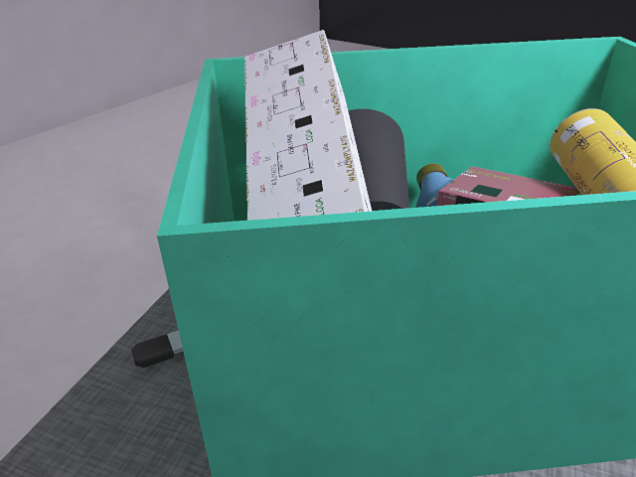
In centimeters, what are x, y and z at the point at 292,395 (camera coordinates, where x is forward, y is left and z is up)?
(31.5, 1.5, -9.1)

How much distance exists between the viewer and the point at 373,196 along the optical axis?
0.400 meters

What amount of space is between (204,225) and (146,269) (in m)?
1.751

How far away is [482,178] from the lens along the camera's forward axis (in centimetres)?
45.1

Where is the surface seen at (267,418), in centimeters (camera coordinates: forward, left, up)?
(32.4, 3.0, -10.9)

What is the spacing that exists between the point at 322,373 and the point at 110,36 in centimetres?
335.1

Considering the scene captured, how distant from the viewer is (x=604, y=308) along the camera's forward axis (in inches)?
11.87

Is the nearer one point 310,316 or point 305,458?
point 310,316

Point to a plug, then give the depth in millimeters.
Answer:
[157,349], 476 millimeters

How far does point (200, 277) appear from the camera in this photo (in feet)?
0.859

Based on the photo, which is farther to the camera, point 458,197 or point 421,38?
point 421,38

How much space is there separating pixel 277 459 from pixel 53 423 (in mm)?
201

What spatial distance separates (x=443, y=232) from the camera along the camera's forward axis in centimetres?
26.2

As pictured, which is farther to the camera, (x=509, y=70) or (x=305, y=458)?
(x=509, y=70)

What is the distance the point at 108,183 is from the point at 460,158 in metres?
2.215

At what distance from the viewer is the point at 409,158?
56.4cm

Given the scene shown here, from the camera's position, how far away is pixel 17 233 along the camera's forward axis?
2139 millimetres

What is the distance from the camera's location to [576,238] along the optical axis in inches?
10.72
